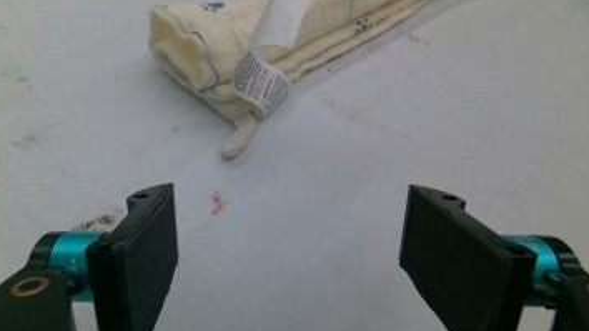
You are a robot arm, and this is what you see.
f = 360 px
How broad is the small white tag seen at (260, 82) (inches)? Approx. 0.8 in
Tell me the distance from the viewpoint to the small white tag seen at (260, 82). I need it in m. Approx. 0.180 m
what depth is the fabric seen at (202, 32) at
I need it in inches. Approx. 7.2 in
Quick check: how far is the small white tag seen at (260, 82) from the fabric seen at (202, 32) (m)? Approx. 0.040 m
